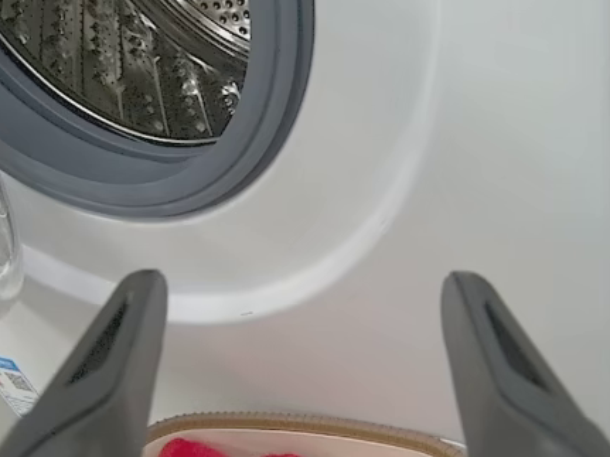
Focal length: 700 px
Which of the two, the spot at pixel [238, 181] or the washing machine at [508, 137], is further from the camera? The spot at pixel [238, 181] is more distant.
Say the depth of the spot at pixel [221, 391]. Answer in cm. Roughly 53.3 centimeters.
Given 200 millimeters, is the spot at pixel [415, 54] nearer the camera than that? Nope
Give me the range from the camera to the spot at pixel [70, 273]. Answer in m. Depth: 0.533 meters.
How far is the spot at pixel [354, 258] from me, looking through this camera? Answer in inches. It's roughly 15.4 inches from the lens.
